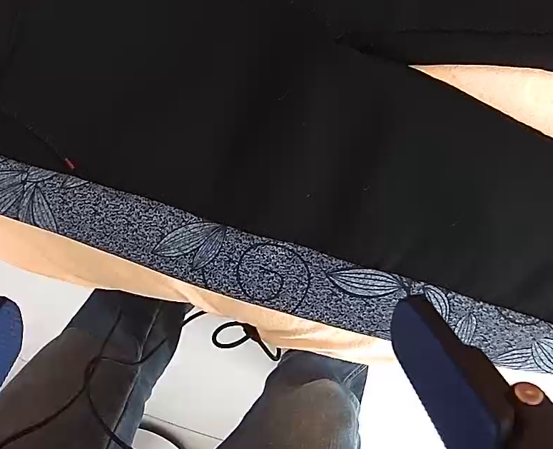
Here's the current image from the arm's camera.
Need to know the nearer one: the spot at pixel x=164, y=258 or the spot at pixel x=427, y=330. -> the spot at pixel x=427, y=330
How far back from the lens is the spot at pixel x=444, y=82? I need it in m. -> 0.254 meters
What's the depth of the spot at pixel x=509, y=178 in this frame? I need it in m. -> 0.261 meters
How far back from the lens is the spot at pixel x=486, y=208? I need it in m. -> 0.266 meters
